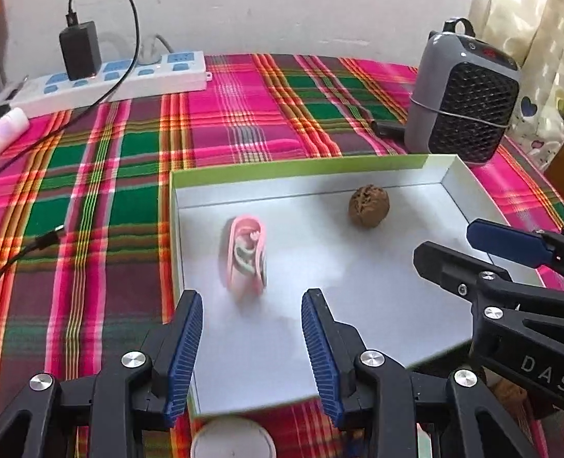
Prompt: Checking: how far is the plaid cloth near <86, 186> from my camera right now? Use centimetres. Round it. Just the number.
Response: 22

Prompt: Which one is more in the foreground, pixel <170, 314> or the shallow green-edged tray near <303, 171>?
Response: pixel <170, 314>

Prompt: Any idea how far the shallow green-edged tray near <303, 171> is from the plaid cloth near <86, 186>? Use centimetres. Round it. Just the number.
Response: 17

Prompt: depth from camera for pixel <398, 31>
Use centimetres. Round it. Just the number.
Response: 50

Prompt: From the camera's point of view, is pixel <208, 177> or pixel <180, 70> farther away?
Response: pixel <180, 70>

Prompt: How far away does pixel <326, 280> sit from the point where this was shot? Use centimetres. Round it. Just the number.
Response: 20

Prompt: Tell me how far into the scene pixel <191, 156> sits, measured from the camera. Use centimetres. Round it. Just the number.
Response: 26

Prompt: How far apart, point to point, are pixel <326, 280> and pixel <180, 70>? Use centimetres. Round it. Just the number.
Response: 28

